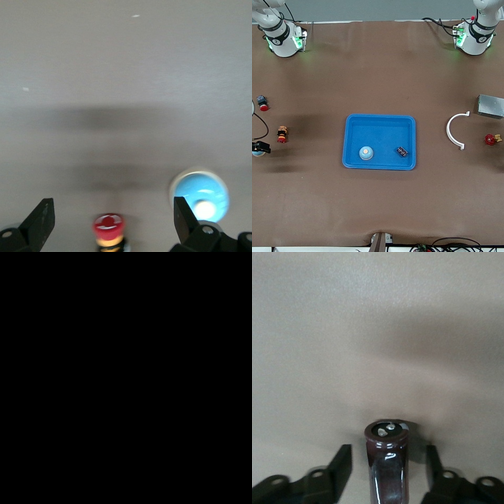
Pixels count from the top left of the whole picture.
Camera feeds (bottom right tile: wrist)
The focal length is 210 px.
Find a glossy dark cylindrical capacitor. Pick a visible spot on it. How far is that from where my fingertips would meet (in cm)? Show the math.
Where the fingertips would meet: at (388, 462), depth ≈ 16.4 cm
Glossy dark cylindrical capacitor: at (386, 462), depth ≈ 13.3 cm
Ahead = object depth − fingertip depth = 13.3 − 16.4 = -3.1 cm
Right of the fingertips ≈ 0.1 cm
Down from the fingertips ≈ -1.1 cm
Distance = √(ahead² + right² + down²) = √((-3.1)² + 0.1² + (-1.1)²) = 3.3 cm
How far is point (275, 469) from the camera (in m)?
0.192
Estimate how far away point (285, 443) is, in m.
0.180
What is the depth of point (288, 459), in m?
0.185
